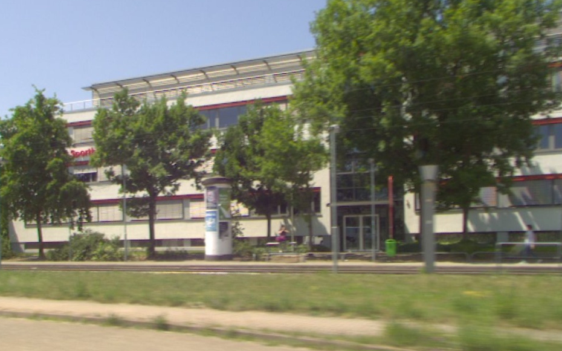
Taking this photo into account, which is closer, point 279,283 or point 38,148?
point 279,283

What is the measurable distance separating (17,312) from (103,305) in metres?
1.71

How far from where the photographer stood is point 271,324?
31.4 feet

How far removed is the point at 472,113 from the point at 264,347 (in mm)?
20973

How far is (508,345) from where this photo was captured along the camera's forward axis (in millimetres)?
6931

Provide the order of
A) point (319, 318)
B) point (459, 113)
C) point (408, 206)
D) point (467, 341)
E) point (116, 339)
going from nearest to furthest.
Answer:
1. point (467, 341)
2. point (116, 339)
3. point (319, 318)
4. point (459, 113)
5. point (408, 206)

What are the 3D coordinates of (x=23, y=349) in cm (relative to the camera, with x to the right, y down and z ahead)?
(-375, 242, 804)

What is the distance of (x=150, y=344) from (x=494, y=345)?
4621 millimetres

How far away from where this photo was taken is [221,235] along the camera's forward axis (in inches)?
1218

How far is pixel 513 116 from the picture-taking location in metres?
27.6

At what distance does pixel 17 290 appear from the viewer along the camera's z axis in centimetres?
1410

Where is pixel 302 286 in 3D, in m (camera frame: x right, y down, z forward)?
(0.50, 2.62, 14.59)

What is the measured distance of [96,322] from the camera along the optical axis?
33.6 ft

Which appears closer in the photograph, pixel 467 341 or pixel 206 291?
pixel 467 341

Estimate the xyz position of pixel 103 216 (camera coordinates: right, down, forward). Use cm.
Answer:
(-1458, 317, 4724)

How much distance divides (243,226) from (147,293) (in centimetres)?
3014

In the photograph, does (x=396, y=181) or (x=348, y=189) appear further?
(x=348, y=189)

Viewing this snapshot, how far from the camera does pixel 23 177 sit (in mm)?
34943

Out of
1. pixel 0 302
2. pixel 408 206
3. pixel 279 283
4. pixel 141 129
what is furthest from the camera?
pixel 408 206

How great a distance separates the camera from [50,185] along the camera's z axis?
115ft

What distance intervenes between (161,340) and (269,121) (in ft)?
81.6

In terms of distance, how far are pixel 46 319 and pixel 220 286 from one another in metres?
4.99

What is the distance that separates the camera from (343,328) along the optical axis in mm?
8995
